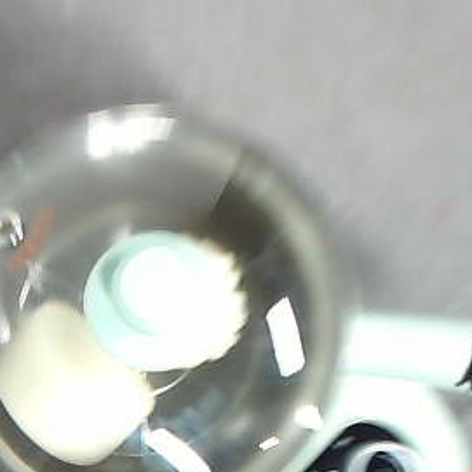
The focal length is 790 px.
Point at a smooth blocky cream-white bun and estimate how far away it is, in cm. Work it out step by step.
Position in the image: (67, 382)
Endpoints: (14, 337), (124, 441)
Size in the image = sqrt((124 - 14)^2 + (441 - 337)^2) = 151 px
Actual size: about 5.8 cm
Depth = focal length * actual size / size in the image = 790 * 5.8 / 151 = 30.3 cm
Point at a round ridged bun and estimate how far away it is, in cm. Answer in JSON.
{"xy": [169, 305], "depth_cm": 25.7}
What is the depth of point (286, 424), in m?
0.295
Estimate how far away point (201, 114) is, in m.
0.481
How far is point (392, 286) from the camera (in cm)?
46.3
